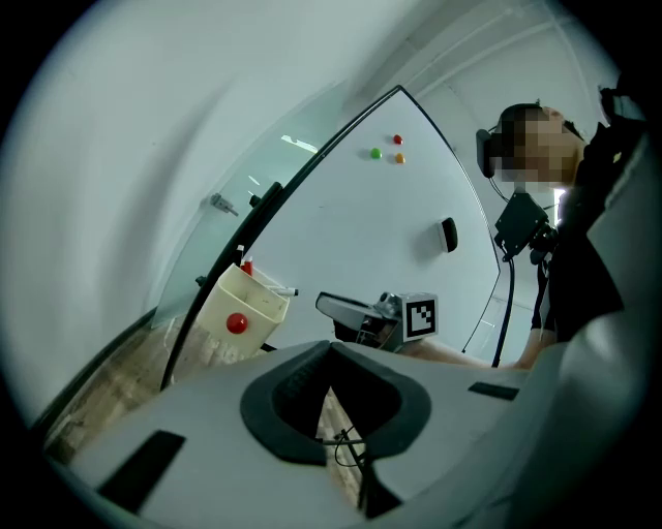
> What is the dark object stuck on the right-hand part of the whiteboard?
A whiteboard eraser
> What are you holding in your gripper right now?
I am not holding anything; my gripper is empty.
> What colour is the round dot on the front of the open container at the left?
The round dot is red.
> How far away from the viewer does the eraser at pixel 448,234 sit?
roughly 0.419 m
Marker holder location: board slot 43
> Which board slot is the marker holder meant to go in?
Slot 43
